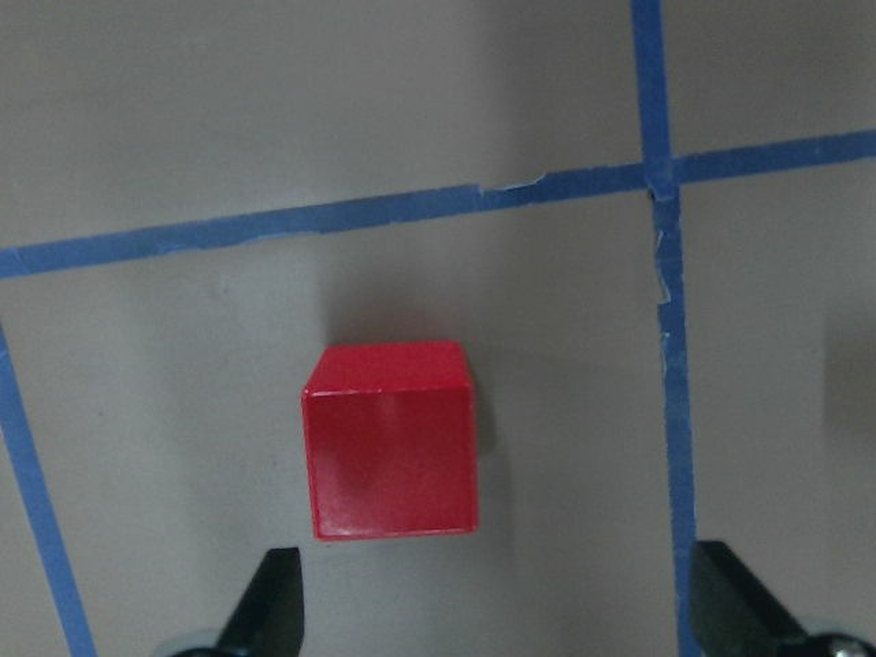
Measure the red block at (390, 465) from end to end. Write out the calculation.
Actual span: about 6.6 cm
Edges: (385, 344), (393, 535)
Span in the image = sqrt((393 - 385)^2 + (535 - 344)^2) = 191 px
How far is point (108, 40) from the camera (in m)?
0.20
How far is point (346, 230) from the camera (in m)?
0.22
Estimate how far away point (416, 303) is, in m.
0.23
